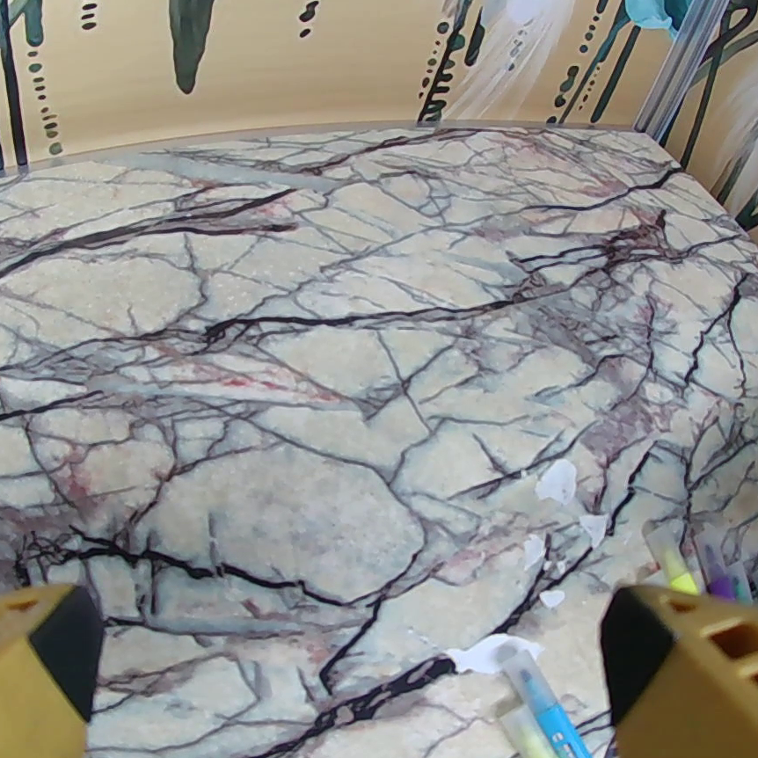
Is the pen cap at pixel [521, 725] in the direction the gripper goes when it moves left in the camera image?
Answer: No
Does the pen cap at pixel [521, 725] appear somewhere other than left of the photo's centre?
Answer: Yes
